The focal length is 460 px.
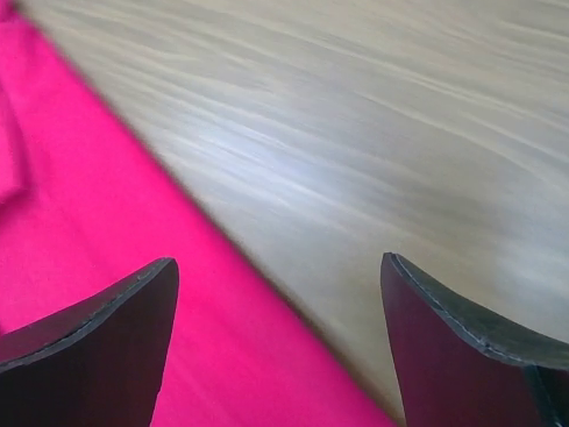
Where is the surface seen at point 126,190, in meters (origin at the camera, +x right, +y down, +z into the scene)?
(-0.098, -0.015, 0.287)

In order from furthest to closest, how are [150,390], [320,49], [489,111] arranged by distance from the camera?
[320,49], [489,111], [150,390]

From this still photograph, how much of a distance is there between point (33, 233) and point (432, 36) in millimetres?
282

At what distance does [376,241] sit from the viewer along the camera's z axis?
23.6 cm

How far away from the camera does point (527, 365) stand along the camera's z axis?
0.060m

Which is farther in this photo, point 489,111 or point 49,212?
point 49,212

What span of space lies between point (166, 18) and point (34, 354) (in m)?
0.261

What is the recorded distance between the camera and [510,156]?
21.5 cm

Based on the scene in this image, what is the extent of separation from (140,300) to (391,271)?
0.070 meters

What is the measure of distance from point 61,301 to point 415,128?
249mm

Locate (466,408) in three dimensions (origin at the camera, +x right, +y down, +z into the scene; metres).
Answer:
(0.031, 0.033, 0.077)

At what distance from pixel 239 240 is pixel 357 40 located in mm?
128

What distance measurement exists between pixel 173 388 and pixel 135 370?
0.586 ft

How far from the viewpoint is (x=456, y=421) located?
8.1 cm

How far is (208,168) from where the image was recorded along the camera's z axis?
0.896 feet

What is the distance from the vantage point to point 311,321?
0.812 ft

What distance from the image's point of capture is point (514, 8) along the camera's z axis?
216mm

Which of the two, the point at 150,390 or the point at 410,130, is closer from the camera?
the point at 150,390

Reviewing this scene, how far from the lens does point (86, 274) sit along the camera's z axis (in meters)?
0.300

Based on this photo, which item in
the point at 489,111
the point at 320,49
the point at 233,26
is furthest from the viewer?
the point at 233,26

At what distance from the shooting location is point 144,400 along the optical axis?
117 millimetres

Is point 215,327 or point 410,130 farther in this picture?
point 215,327

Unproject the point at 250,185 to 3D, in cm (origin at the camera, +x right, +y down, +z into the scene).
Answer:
(-1.9, -1.6, 26.3)
